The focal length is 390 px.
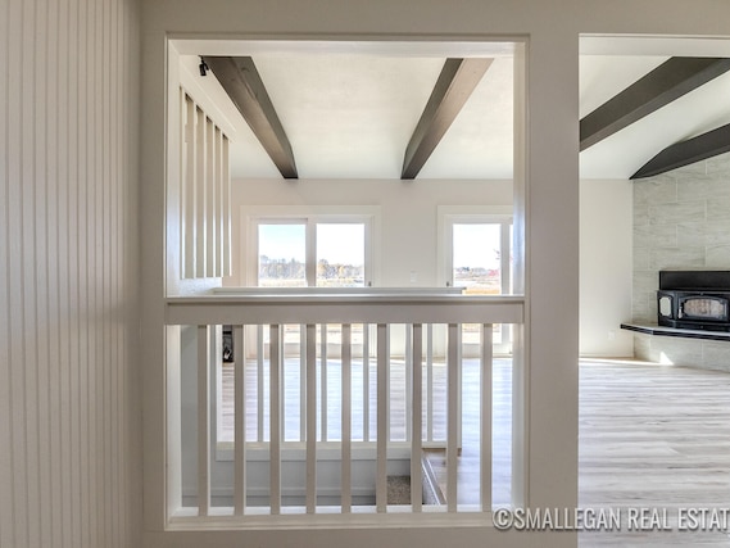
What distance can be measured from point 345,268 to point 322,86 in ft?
8.83

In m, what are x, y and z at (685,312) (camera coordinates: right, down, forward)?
(4.08, 0.49, 5.22)

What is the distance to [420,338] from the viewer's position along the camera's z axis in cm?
162

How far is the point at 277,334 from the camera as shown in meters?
1.62

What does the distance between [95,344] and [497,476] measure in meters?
2.03

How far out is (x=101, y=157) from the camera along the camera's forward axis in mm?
1226

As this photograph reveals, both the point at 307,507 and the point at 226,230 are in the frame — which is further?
the point at 226,230

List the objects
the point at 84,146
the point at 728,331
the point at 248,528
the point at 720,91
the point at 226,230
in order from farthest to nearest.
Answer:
the point at 728,331 → the point at 720,91 → the point at 226,230 → the point at 248,528 → the point at 84,146

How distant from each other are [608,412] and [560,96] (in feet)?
9.41

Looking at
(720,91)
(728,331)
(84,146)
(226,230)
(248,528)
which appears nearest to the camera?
(84,146)

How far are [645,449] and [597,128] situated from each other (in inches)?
109

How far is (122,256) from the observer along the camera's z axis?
4.47 feet

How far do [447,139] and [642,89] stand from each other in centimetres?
187

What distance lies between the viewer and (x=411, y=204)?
18.1 feet

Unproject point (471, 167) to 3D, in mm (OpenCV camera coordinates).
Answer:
(1392, -1404, 5267)

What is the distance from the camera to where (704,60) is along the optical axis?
8.57ft

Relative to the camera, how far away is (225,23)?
150 centimetres

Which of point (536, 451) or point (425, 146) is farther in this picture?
point (425, 146)

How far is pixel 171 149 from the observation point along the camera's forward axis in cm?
154

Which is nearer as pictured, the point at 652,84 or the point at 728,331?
the point at 652,84

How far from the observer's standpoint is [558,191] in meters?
1.58

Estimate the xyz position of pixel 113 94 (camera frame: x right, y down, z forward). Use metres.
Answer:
(-0.84, -0.60, 1.29)

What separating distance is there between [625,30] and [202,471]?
241cm
